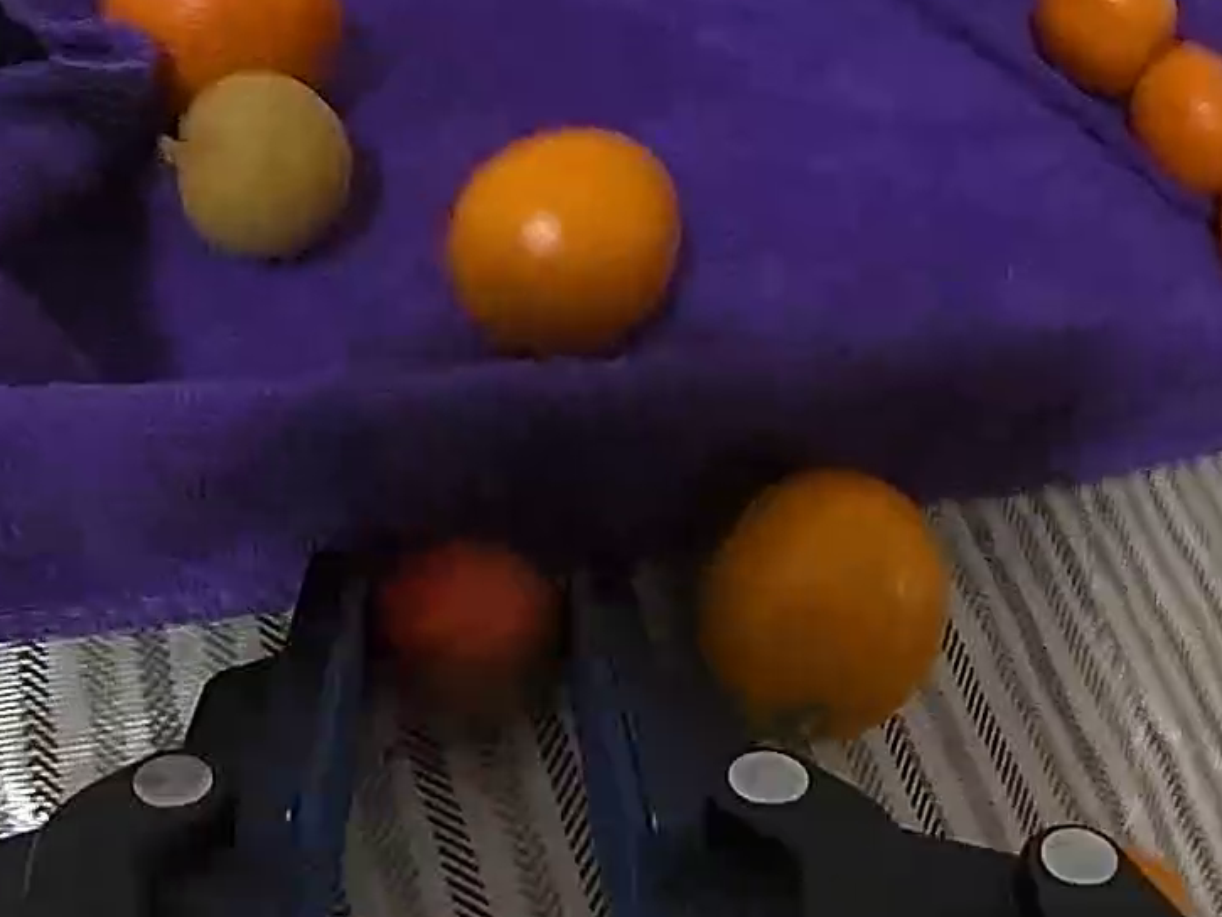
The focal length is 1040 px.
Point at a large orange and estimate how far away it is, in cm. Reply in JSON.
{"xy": [560, 248], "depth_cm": 13.5}
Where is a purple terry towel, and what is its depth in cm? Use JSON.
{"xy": [7, 408], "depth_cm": 9.6}
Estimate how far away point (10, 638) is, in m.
0.12
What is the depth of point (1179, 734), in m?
0.13
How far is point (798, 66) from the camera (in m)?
0.22
